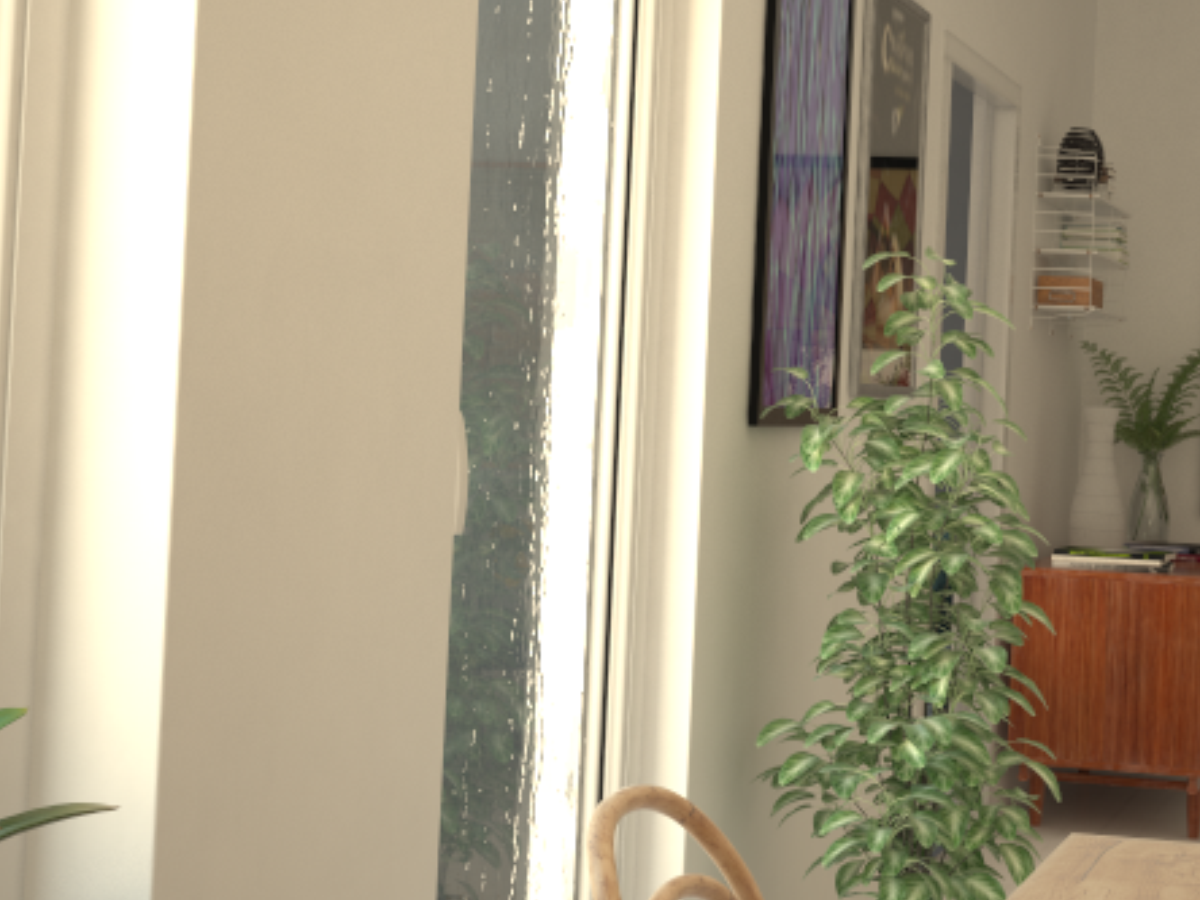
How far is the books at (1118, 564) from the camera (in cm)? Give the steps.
Edge pixels: (1051, 558), (1171, 567)
Real size ~ 33.3 cm
Apparent size = sqrt((1171 - 1051)**2 + (567 - 558)**2) = 120 px
Focal length ~ 2400 px
Depth = focal length * real size / apparent size = 2400 * 33.3 / 120 = 666.0 cm
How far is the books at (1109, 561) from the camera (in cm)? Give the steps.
Edge pixels: (1050, 558), (1168, 563)
Real size ~ 32.7 cm
Apparent size = sqrt((1168 - 1050)**2 + (563 - 558)**2) = 118 px
Depth = focal length * real size / apparent size = 2400 * 32.7 / 118 = 665.1 cm
